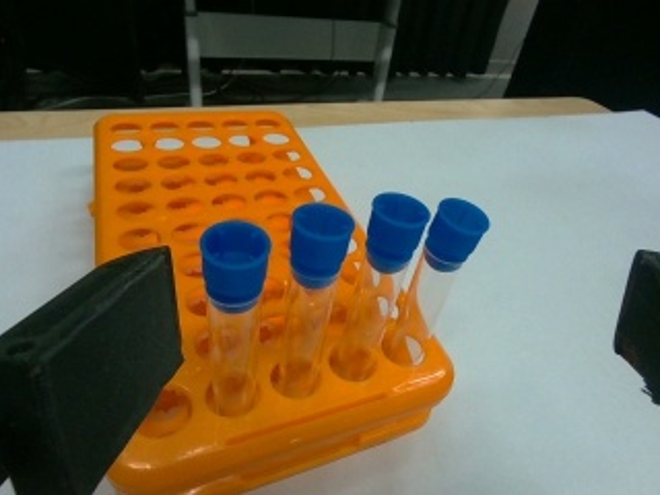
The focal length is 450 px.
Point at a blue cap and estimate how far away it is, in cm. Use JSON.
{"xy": [234, 242], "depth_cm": 10.9}
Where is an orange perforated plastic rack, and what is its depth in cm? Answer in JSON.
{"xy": [194, 170], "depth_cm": 25.3}
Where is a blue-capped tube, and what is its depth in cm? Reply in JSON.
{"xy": [399, 215], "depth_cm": 12.8}
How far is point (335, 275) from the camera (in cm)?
12.3
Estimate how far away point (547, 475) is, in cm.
19.9
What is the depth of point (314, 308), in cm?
12.9
